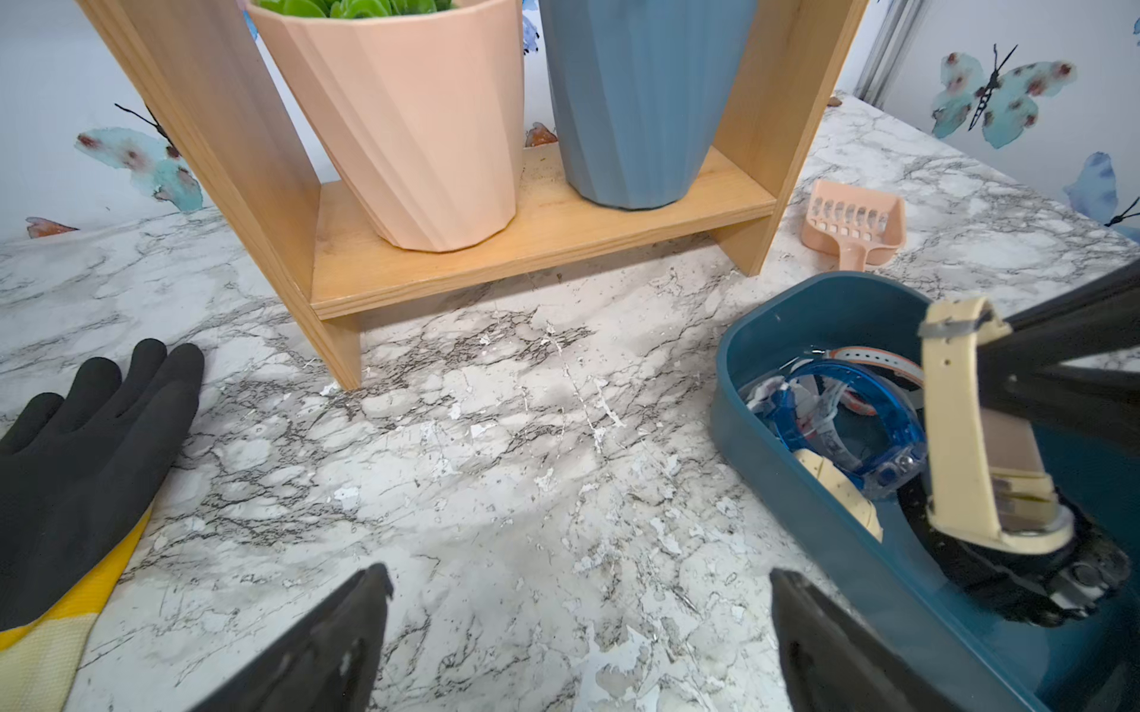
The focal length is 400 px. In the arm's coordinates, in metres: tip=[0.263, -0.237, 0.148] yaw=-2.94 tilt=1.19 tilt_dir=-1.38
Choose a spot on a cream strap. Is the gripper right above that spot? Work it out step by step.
Cream strap: at (995, 508)
Where the gripper would land: (570, 668)
Error right in the image: about 0.132 m
Error up in the image: about 0.026 m
Image right, in the arm's axes = (cos(yaw), sin(yaw)) = (cos(-2.94), sin(-2.94)) = (-0.980, -0.200)
Image up, in the arm's axes = (-sin(yaw), cos(yaw)) = (0.200, -0.980)
Move = error right * image right + error up * image up = 0.132 * (-0.980, -0.200) + 0.026 * (0.200, -0.980) = (-0.124, -0.052) m
New position = tip + move = (0.263, -0.237) + (-0.124, -0.052) = (0.139, -0.289) m
Length of the move = sqrt((-0.124)^2 + (-0.052)^2) = 0.134 m
Lined up (within 0.02 m)? 0.134 >= 0.02, so no
